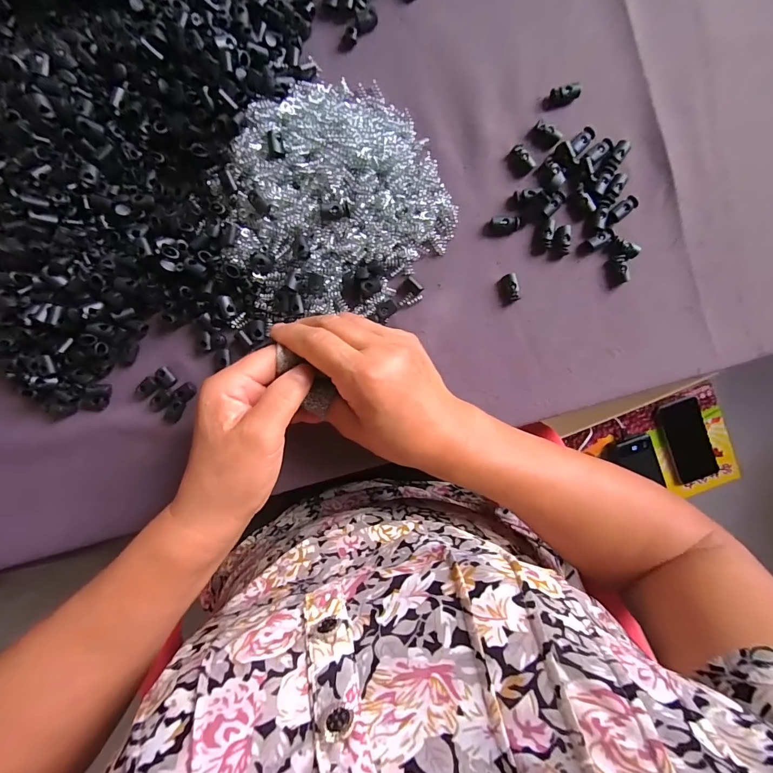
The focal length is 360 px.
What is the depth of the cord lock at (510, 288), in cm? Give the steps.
Edges: (505, 274), (512, 303)
True size parallel to the image plane ~ 2.3 cm
Apparent size = sqrt((512 - 505)**2 + (303 - 274)**2) = 30 px
Depth = focal length * true size / apparent size = 360 * 2.3 / 30 = 27.6 cm
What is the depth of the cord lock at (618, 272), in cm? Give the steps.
Edges: (617, 256), (617, 287)
True size parallel to the image plane ~ 2.3 cm
Apparent size = 287 - 256 = 31 px
Depth = focal length * true size / apparent size = 360 * 2.3 / 31 = 26.7 cm
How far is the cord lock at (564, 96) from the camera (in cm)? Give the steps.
Edges: (541, 101), (581, 91)
True size parallel to the image plane ~ 3.1 cm
Apparent size = sqrt((581 - 541)**2 + (101 - 91)**2) = 41 px
Depth = focal length * true size / apparent size = 360 * 3.1 / 41 = 27.2 cm
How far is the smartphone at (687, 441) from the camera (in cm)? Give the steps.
Edges: (673, 402), (699, 480)
True size parallel to the image plane ~ 15.9 cm
Apparent size = sqrt((699 - 673)**2 + (480 - 402)**2) = 82 px
Depth = focal length * true size / apparent size = 360 * 15.9 / 82 = 69.8 cm
